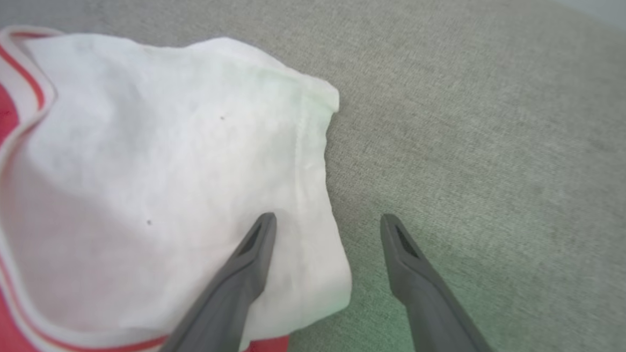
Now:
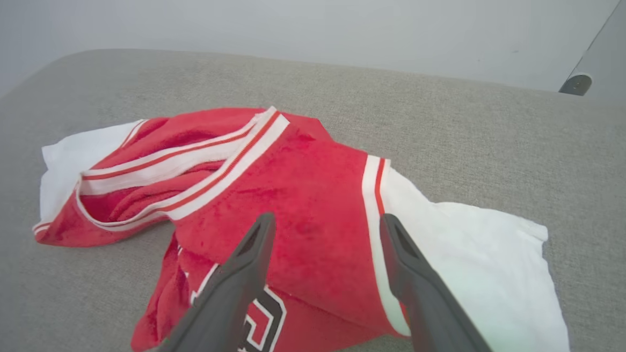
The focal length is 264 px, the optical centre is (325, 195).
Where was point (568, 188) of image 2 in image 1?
out of view
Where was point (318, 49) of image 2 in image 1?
out of view
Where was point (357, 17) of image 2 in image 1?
out of view
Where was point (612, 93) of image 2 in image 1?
out of view
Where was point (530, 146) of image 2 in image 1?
out of view
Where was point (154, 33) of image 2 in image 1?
out of view
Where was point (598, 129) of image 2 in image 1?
out of view
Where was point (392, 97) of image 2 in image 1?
[613, 83]
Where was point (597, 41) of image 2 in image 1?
out of view
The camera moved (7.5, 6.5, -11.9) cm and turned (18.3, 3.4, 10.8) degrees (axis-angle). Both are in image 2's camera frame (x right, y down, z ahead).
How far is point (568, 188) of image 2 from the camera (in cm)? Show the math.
In image 1: out of view, so can't triangulate
Depth ~ 21.2 cm
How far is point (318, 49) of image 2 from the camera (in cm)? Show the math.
In image 1: out of view, so can't triangulate
Depth ~ 52.6 cm
